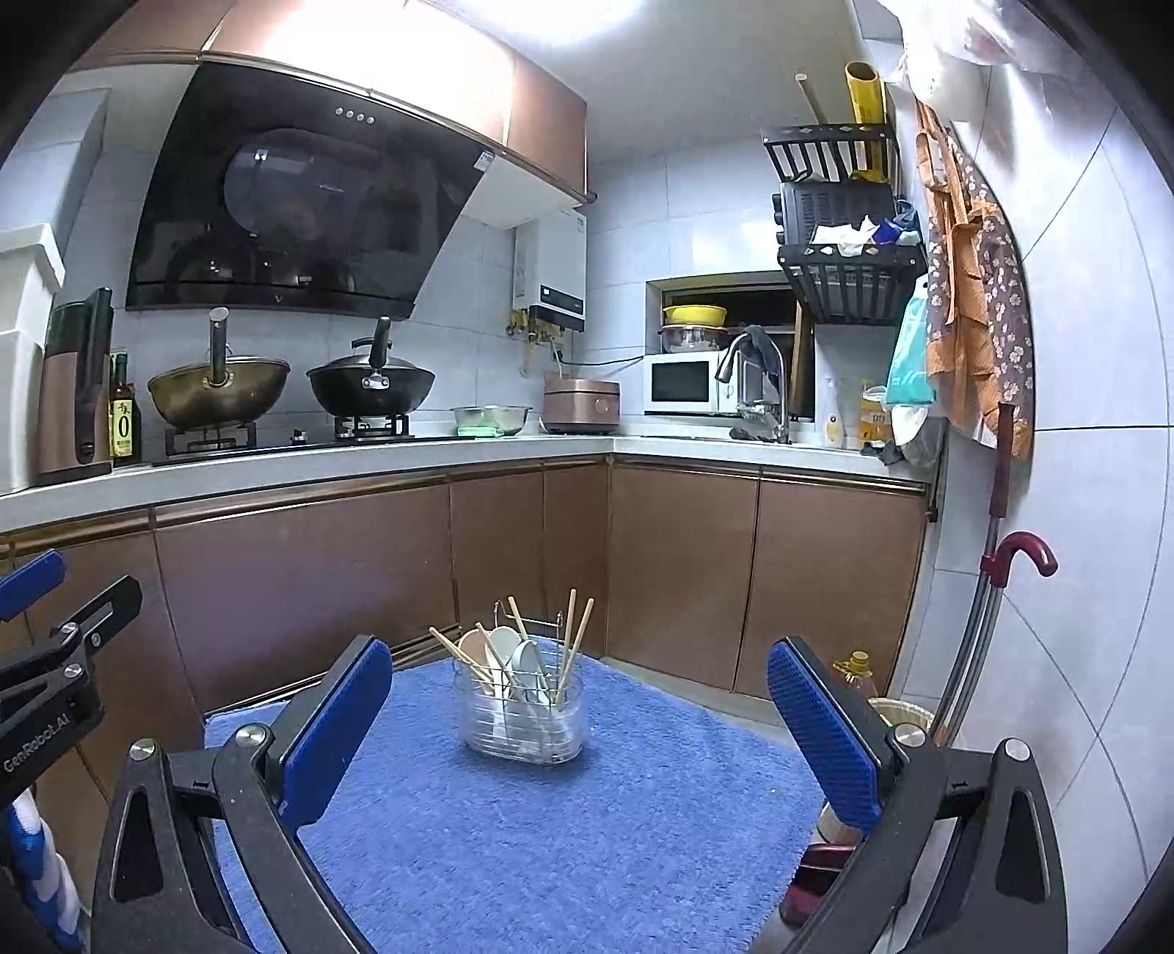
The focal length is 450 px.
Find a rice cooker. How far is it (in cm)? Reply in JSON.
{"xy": [582, 405], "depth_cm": 166.4}
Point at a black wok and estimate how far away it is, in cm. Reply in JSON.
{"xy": [372, 388], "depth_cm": 88.3}
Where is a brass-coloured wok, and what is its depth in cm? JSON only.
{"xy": [217, 388], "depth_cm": 57.6}
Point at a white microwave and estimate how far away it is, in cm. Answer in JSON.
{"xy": [686, 382], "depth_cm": 171.1}
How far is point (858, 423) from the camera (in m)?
1.357
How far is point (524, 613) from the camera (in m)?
1.104
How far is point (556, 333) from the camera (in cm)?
184.9
